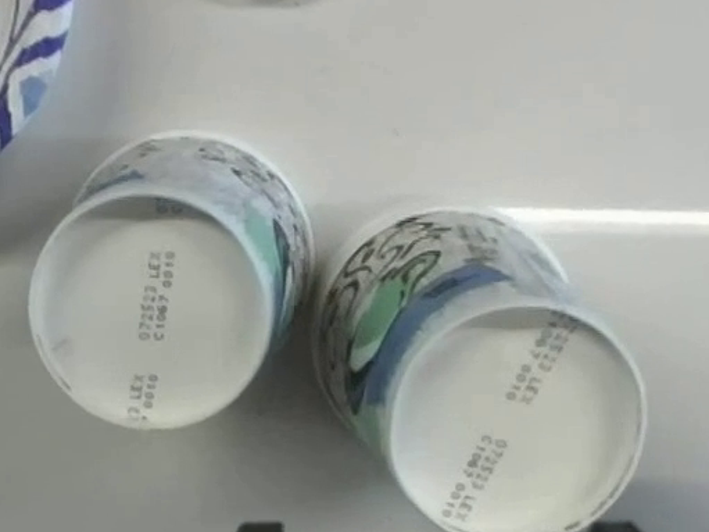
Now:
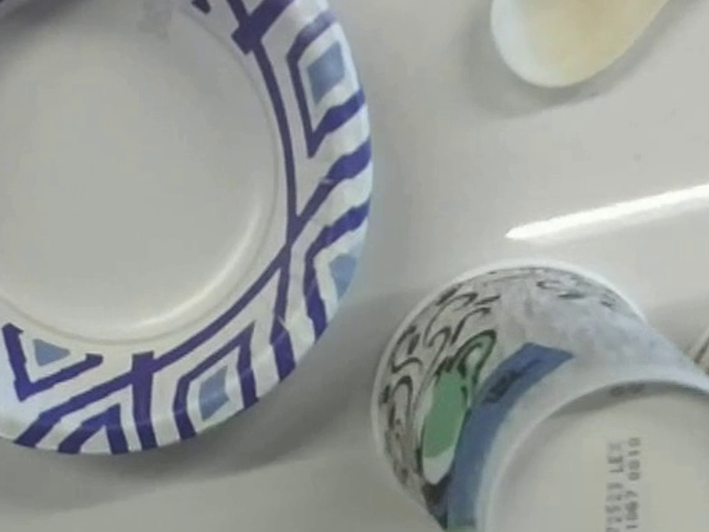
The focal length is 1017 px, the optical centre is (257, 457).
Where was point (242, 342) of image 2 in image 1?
out of view
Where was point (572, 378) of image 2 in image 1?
[124, 187]
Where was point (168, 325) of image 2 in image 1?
out of view
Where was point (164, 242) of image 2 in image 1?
out of view
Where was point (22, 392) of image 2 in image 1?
out of view
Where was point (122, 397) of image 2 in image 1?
out of view
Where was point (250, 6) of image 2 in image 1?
out of view
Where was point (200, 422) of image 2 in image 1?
out of view
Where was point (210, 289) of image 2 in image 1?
out of view
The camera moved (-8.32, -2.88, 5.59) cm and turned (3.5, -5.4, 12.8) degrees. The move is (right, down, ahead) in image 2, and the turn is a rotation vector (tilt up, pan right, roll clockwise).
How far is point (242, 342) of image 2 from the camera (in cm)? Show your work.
Match in image 1: out of view, so can't triangulate
Depth by eye ≈ 28.3 cm
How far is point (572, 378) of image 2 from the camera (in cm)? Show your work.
Match in image 1: (124, 187)
Lens distortion: small
With the camera's turn undone = (124, 187) rotated by (-3.5, 5.4, -12.8) degrees = (173, 279)
Disparity in x = 173 − 572 = -399 px
Pixels from centre = 173 − 257 = -84 px
Depth = (focal length × move right − pixels from centre × move ahead) ÷ disparity = (1017 × (-8.32) − (-84) × 5.59) ÷ (-399) = (-8461.44 − (-469.56)) ÷ (-399) = -7991.88 ÷ (-399) = 20.0 cm
